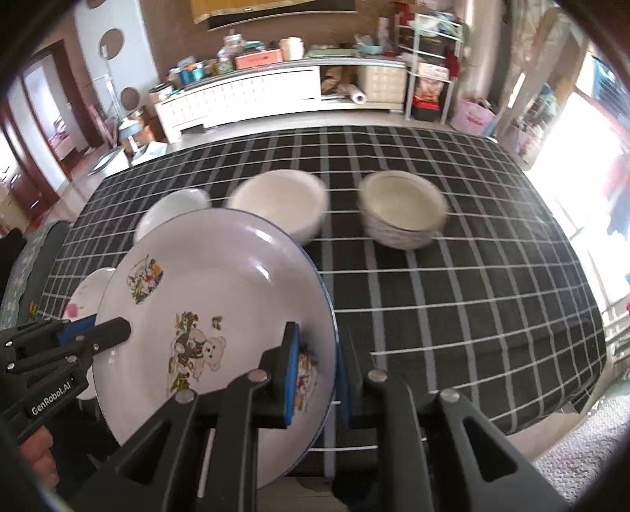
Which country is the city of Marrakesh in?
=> Morocco
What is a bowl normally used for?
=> Holding food
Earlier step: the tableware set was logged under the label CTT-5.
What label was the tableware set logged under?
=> The tableware set was logged under the label CTT-5.
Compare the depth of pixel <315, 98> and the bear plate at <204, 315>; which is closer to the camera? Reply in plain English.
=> From the camera's viewpoint, the closer of pixel <315, 98> and the bear plate at <204, 315> is the bear plate at <204, 315>.
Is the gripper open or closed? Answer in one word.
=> Closed
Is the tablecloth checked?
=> Yes, it has a pattern of pale lines forming squares.
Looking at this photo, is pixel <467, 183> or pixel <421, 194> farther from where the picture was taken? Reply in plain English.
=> Between pixel <467, 183> and pixel <421, 194>, the greater distance from the camera belongs to pixel <467, 183>.
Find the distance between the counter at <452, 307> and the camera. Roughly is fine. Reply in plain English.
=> The depth of the counter at <452, 307> is 23 centimetres.
